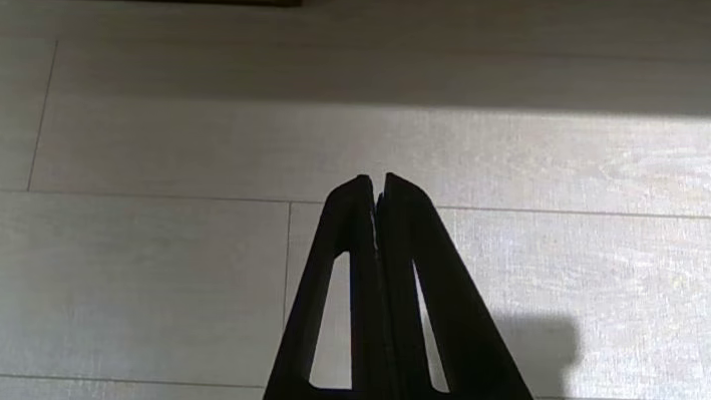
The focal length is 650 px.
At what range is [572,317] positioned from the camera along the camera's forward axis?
67.8 cm

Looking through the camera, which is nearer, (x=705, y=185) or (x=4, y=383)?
(x=4, y=383)

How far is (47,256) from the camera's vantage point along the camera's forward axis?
0.667 m

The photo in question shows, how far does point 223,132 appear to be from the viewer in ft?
2.373

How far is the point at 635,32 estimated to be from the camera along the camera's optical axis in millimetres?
791

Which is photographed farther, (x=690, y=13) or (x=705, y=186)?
(x=690, y=13)

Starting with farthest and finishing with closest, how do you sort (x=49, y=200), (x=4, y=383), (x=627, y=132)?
(x=627, y=132), (x=49, y=200), (x=4, y=383)

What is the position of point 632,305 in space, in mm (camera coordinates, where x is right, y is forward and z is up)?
(285, 685, -108)

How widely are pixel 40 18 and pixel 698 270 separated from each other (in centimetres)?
78.8

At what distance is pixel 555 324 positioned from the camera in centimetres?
67.4

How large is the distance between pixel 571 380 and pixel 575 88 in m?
0.327

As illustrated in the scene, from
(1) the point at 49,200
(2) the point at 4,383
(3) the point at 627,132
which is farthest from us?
(3) the point at 627,132

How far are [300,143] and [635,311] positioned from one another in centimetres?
39.3

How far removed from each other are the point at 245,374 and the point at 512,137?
38.6 centimetres

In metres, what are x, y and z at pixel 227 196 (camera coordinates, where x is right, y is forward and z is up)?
(-0.138, 0.699, 0.004)

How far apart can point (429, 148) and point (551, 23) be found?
221 mm

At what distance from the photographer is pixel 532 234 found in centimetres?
70.4

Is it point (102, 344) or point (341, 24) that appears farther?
point (341, 24)

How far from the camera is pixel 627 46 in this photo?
30.89 inches

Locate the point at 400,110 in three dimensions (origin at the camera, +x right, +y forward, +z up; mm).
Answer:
(51, 743, 101)

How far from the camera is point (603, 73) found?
77.1cm

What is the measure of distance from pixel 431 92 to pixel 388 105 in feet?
0.171

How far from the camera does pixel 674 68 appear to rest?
2.554 feet
